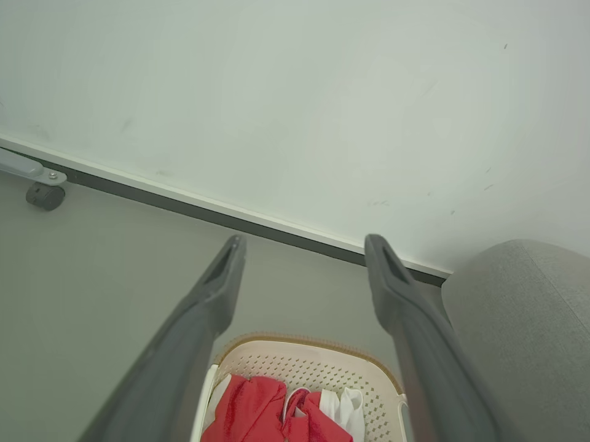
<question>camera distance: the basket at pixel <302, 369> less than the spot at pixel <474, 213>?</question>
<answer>Yep</answer>
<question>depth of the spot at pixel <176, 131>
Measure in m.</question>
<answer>It's about 0.607 meters away.</answer>
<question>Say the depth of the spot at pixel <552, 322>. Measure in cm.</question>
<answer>46.7 centimeters or so.</answer>
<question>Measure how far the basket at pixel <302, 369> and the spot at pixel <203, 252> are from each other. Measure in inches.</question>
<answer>About 13.2 inches apart.</answer>
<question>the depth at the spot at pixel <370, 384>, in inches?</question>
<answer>Roughly 19.1 inches.</answer>
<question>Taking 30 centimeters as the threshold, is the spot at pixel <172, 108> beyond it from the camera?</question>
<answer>Yep</answer>
